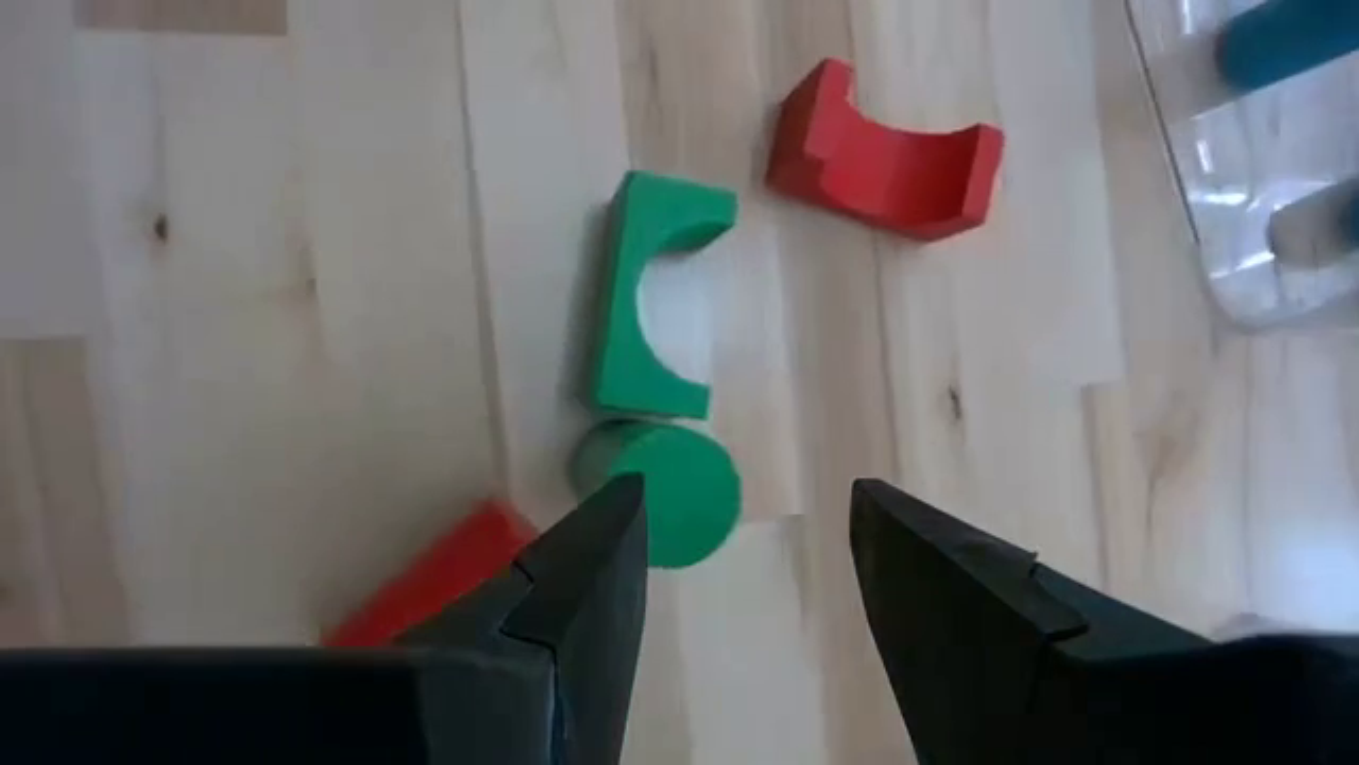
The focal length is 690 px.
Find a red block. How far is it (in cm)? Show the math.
Pixel: (907, 179)
Opposite edges: (780, 116), (990, 190)
Apparent size = √((990 − 780)² + (190 − 116)²) = 223 px
Actual size ≈ 6.5 cm
Depth = focal length × actual size / apparent size = 690 × 6.5 / 223 = 20.1 cm
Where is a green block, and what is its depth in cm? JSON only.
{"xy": [672, 213], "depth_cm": 17.5}
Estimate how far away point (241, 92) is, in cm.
17.4
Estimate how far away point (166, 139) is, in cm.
16.9
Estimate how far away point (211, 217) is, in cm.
17.2
